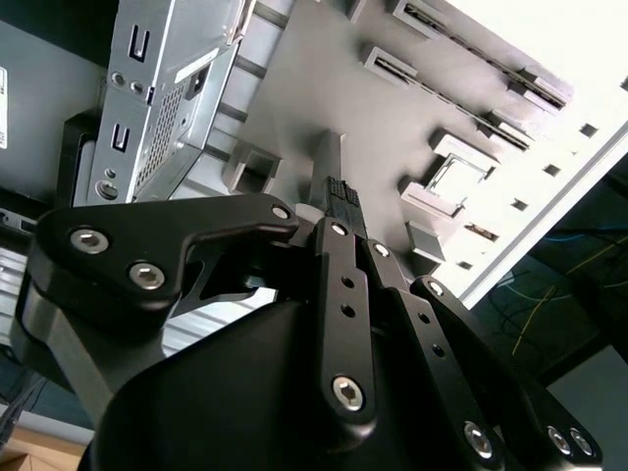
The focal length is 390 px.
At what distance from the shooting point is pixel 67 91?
15.8 centimetres

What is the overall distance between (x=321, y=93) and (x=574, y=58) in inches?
7.53

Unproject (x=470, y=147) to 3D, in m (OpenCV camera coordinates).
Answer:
(0.127, -0.069, 0.313)

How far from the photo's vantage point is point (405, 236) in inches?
14.73

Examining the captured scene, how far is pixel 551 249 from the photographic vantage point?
133.7cm

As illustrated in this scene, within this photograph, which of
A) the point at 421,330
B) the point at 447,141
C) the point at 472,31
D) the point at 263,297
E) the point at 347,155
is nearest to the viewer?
the point at 421,330

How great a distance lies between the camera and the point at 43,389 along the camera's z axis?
1638mm

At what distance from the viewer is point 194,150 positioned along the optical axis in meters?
0.323

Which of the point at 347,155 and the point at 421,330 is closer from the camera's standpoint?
the point at 421,330

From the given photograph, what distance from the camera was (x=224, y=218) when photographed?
0.100 m

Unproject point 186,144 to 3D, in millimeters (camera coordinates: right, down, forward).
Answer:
(-104, -73, 320)

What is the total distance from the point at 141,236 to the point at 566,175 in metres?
0.372

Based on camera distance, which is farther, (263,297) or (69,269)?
(263,297)

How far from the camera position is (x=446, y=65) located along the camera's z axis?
288 mm

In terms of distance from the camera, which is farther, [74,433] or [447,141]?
[74,433]

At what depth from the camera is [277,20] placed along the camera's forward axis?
0.922 ft

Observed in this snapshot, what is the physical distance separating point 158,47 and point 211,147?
0.208 metres

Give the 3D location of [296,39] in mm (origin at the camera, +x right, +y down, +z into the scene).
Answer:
(-12, -142, 284)

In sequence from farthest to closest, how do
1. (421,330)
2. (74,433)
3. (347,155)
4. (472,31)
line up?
(74,433) > (347,155) > (472,31) > (421,330)

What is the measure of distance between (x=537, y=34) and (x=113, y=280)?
327mm

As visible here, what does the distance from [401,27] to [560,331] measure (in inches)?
66.28

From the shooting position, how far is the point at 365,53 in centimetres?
28.6

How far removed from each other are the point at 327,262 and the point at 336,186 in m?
0.069
